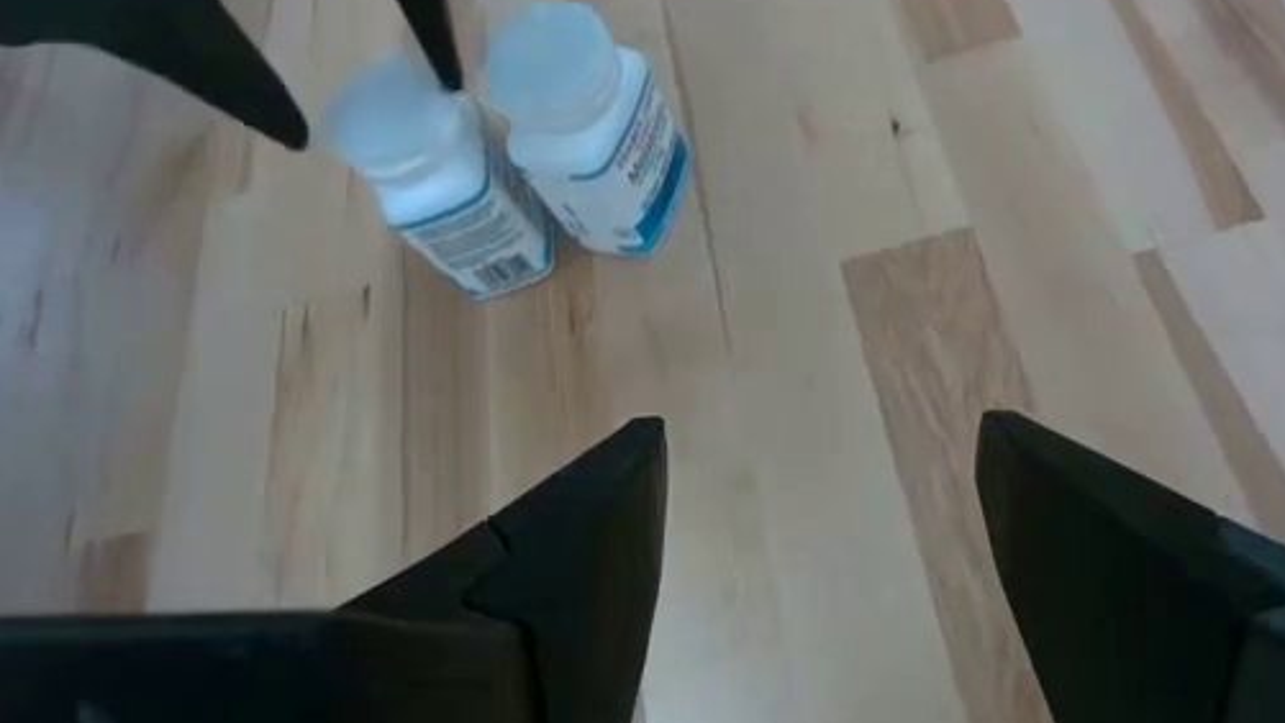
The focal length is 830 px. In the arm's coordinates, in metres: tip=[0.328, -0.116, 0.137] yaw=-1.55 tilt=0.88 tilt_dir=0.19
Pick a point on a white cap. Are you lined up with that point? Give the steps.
White cap: pixel (550, 67)
Going straight down, the gripper lands at: (883, 622)
Gap right in the picture ≈ -0.080 m
Gap up in the picture ≈ 0.142 m
Picture right, in the arm's axes = (cos(yaw), sin(yaw)) = (cos(-1.55), sin(-1.55)) = (0.021, -1.000)
Picture up, in the arm's axes = (-sin(yaw), cos(yaw)) = (1.000, 0.021)
Move = gap right × picture right + gap up × picture up = -0.080 × (0.021, -1.000) + 0.142 × (1.000, 0.021) = (0.140, 0.083) m
New position = tip + move = (0.328, -0.116) + (0.140, 0.083) = (0.468, -0.033) m
Length of the move = √(0.140² + 0.083²) = 0.163 m
Lined up (within 0.02 m)? 0.163 ≥ 0.02, so no
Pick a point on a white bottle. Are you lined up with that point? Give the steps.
White bottle: pixel (596, 144)
Going straight down, the gripper lands at: (883, 622)
Gap right in the picture ≈ -0.073 m
Gap up in the picture ≈ 0.132 m
Picture right, in the arm's axes = (cos(yaw), sin(yaw)) = (cos(-1.55), sin(-1.55)) = (0.021, -1.000)
Picture up, in the arm's axes = (-sin(yaw), cos(yaw)) = (1.000, 0.021)
Move = gap right × picture right + gap up × picture up = -0.073 × (0.021, -1.000) + 0.132 × (1.000, 0.021) = (0.130, 0.076) m
New position = tip + move = (0.328, -0.116) + (0.130, 0.076) = (0.458, -0.040) m
Length of the move = √(0.130² + 0.076²) = 0.151 m
Lined up (within 0.02 m)? 0.151 ≥ 0.02, so no
